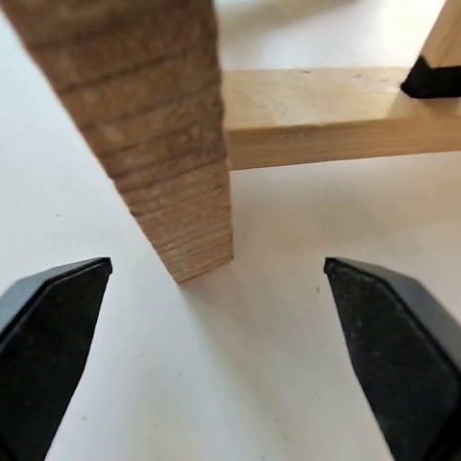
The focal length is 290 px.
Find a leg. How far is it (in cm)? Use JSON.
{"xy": [132, 67], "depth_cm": 3.8}
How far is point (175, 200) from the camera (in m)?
0.066
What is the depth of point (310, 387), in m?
0.096
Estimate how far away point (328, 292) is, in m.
0.111
